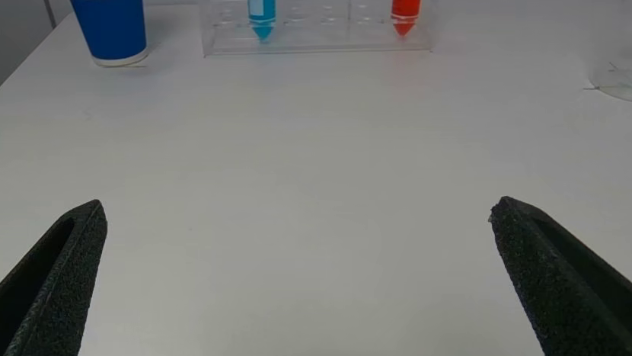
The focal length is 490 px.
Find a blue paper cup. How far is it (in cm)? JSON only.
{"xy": [113, 36], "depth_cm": 49.0}
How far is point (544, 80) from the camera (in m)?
0.450
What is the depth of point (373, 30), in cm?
51.6
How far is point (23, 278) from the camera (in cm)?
9.0
